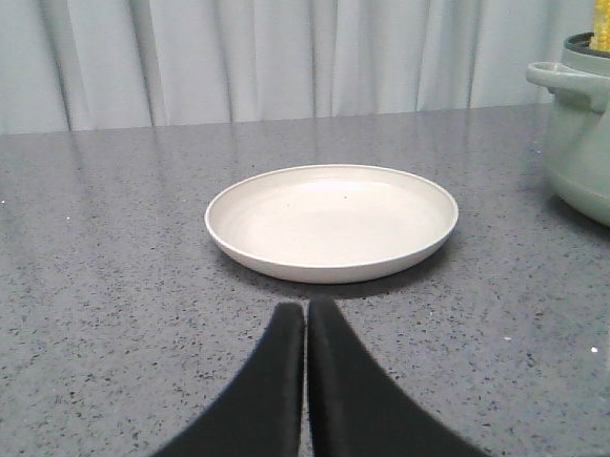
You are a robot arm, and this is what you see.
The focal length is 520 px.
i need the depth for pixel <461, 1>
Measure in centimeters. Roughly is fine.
In this image, the depth of pixel <461, 1> is roughly 76 centimeters.
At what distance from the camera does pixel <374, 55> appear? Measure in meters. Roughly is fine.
Measured from the camera, pixel <374, 55> is 0.78 meters away.
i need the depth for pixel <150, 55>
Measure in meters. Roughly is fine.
Pixel <150, 55> has a depth from the camera of 0.76 meters.
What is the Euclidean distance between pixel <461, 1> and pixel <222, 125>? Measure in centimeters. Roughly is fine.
Measured in 3D, the distance from pixel <461, 1> to pixel <222, 125> is 40 centimeters.
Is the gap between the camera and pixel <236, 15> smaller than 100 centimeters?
Yes
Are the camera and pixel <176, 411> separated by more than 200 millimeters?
Yes
